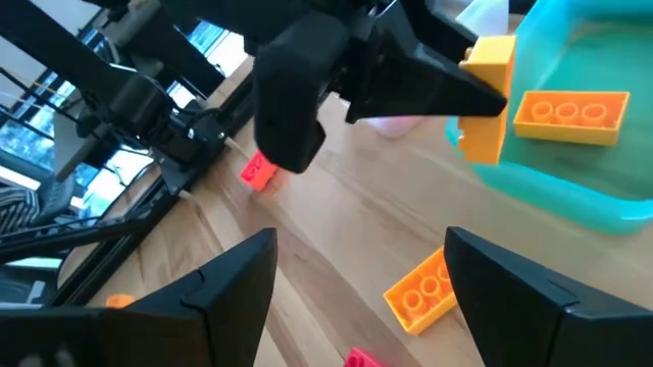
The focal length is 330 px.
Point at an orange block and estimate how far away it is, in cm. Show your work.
Location: (423, 294)
Edge pixels: (410, 272), (444, 313)
Size in the image = sqrt((444 - 410)^2 + (313 - 272)^2) = 53 px
Real size: about 3.6 cm
Distance from the camera = focal length * real size / size in the image = 330 * 3.6 / 53 = 22.4 cm
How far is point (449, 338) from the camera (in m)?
0.23
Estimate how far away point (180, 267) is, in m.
0.44
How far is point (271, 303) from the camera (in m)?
0.33
